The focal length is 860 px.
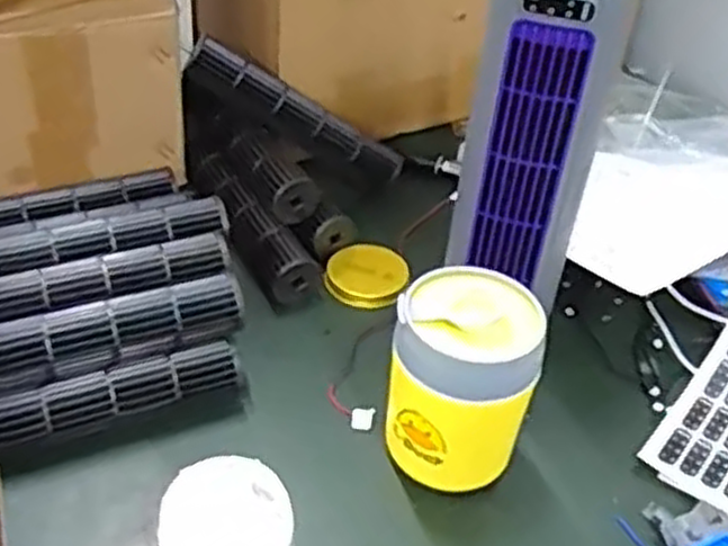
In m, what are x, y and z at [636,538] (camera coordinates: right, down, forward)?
(0.176, 0.172, 0.584)

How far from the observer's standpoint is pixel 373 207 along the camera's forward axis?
0.830 metres

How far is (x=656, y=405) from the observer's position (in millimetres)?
676

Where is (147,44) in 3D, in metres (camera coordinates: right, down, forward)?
(-0.193, -0.204, 0.754)

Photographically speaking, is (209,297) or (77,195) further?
(77,195)

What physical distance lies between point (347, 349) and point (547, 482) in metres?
0.185

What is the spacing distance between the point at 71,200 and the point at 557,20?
0.461 meters

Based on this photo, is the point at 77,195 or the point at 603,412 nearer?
the point at 603,412

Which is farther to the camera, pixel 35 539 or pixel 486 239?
pixel 486 239

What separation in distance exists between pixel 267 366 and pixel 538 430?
0.209 metres

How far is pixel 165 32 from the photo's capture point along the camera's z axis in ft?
2.487

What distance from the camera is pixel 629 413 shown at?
0.666 metres

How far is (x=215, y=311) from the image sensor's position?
2.077 ft

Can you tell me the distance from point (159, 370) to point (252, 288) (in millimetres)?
135

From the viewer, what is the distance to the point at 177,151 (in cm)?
83.8

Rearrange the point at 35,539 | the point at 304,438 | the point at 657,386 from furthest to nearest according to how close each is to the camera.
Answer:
1. the point at 657,386
2. the point at 304,438
3. the point at 35,539

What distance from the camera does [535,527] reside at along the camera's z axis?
589mm

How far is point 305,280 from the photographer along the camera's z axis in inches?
28.90

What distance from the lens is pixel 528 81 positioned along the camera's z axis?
55.5 cm

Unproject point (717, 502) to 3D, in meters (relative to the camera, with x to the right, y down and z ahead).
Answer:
(0.236, 0.153, 0.605)

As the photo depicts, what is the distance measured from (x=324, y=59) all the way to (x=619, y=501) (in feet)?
1.694

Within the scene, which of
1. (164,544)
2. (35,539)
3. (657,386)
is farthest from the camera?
(657,386)

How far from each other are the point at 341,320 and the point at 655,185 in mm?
305
